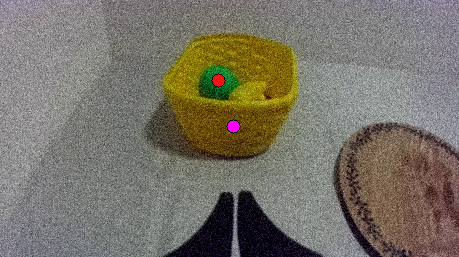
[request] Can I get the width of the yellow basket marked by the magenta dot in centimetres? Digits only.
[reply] 17.1
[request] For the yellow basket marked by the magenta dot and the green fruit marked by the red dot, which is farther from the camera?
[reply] green fruit
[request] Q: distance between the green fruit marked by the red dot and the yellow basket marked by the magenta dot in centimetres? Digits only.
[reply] 12.0
